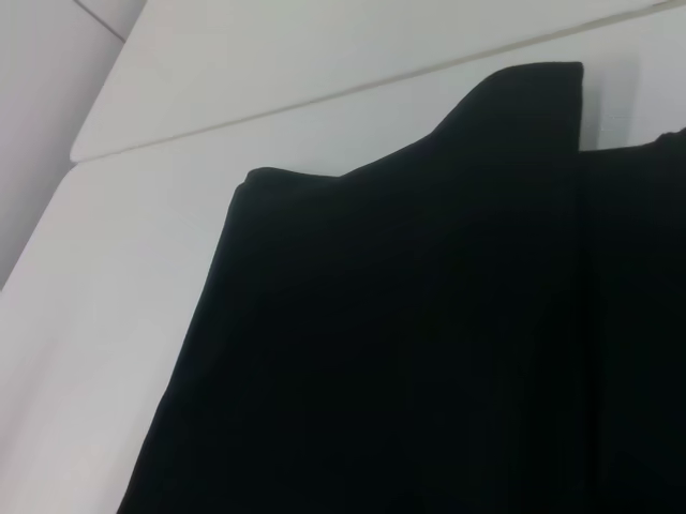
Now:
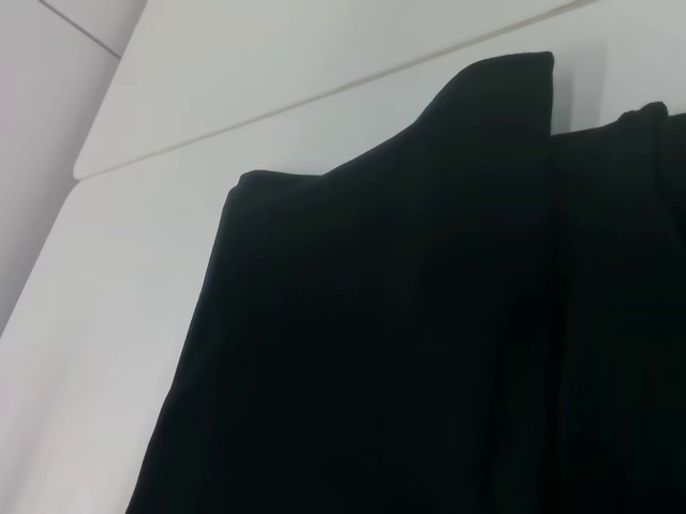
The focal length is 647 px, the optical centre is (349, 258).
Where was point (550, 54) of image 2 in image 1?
[580, 64]
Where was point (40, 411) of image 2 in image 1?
[26, 400]
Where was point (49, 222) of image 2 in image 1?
[43, 204]
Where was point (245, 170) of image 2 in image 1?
[254, 167]
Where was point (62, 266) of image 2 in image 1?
[55, 251]
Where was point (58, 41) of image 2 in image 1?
[62, 20]
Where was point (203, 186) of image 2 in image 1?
[207, 178]
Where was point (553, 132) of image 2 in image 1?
[581, 148]
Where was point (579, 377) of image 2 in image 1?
[603, 403]
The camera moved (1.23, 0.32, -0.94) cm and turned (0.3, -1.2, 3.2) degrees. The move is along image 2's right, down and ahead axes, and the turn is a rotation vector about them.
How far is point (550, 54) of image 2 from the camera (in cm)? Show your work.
Match in image 1: (580, 64)
Lens distortion: small
With the camera's turn undone = (580, 64) rotated by (-0.3, 1.2, -3.2) degrees = (584, 53)
Shift in x = 584 − 550 = 34 px
Pixels from centre = 584 − 349 = 235 px
Depth = (focal length × move right − pixels from centre × move ahead) / shift = (647 × 1.23 − 235 × (-0.94)) / 34 = (795.81 − (-220.9)) / 34 = 1016.71 / 34 = 29.9 cm
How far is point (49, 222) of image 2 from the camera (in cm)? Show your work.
Match in image 1: (43, 204)
Lens distortion: small
With the camera's turn undone = (43, 204) rotated by (-0.3, 1.2, -3.2) degrees = (57, 225)
Shift in x = 57 − 49 = 8 px, too small to triangulate
Depth ≈ 70.7 cm
